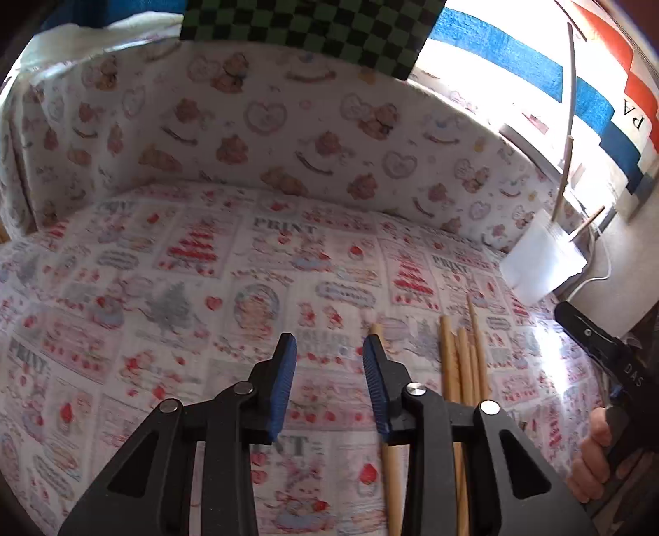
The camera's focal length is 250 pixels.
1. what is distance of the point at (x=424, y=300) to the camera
About 19.4 centimeters from the camera.
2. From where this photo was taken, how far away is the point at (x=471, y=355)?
It's roughly 16.6 centimeters from the lens.
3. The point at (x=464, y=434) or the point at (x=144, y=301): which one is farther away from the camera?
The point at (x=144, y=301) is further away.
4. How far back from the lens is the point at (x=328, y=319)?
15.9 centimeters or so.
